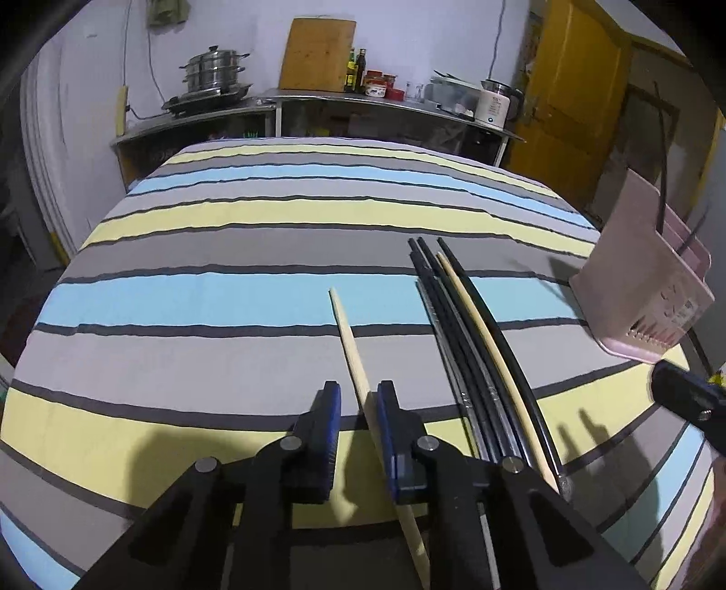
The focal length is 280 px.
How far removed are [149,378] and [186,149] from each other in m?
0.438

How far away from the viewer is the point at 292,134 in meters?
1.097

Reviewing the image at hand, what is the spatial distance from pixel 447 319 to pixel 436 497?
12.1cm

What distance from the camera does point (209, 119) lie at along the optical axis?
733mm

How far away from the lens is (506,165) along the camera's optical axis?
3.788ft

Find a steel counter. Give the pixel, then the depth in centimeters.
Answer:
[363, 98], 88.4 centimeters

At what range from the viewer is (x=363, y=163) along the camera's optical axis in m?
0.325

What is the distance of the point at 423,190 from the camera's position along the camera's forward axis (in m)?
0.287

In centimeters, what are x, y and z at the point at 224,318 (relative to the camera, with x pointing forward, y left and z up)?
(14.5, 7.7, -0.1)

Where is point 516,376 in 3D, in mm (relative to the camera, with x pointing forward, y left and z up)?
(143, -92, -35)

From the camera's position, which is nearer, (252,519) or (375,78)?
(252,519)

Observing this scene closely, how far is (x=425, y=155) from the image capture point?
0.397m

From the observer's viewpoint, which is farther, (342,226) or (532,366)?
(342,226)

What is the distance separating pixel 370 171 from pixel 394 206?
0.094 meters

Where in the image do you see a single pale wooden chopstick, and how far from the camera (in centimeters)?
(349,345), 14.6 centimeters

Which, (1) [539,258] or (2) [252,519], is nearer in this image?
(2) [252,519]

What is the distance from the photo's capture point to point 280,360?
5.31 inches

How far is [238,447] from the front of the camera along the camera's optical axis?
0.103 meters

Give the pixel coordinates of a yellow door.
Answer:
(571,86)

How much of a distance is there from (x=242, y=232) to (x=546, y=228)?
35.7 centimetres
